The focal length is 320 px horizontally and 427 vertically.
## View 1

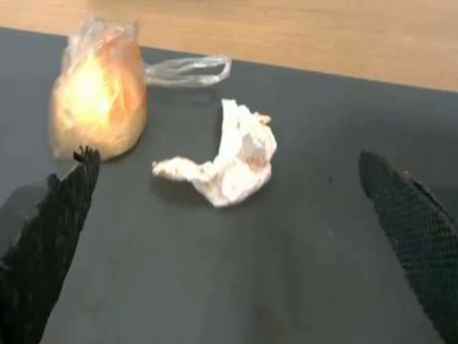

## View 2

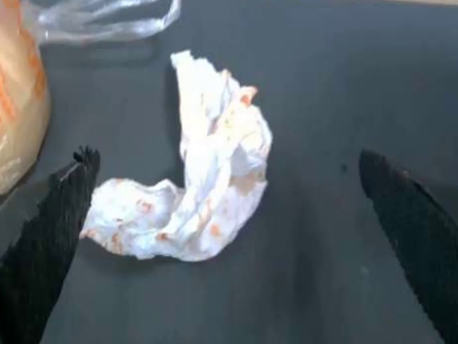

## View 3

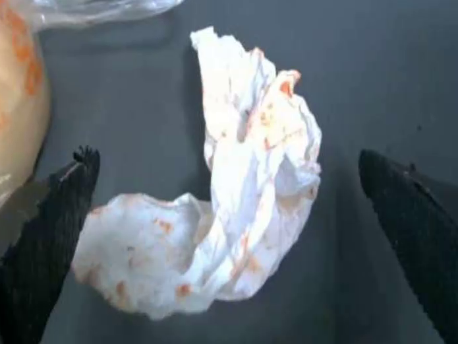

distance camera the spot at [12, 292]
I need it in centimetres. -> 6.7 cm
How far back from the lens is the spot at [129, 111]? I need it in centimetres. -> 12.9 cm
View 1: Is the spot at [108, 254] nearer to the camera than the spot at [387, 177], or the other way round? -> the spot at [387, 177]
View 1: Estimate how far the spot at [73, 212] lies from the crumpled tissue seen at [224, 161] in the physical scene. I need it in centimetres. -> 12.0 cm
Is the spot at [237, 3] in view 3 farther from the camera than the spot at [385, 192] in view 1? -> yep
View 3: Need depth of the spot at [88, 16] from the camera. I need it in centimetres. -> 14.4 cm
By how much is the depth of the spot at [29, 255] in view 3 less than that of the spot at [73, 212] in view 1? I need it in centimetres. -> 2.4 cm
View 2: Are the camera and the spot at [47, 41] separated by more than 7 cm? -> yep
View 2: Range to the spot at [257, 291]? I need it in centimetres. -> 12.7 cm
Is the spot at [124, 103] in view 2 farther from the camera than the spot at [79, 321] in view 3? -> yep
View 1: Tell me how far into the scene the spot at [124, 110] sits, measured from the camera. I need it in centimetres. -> 23.2 cm
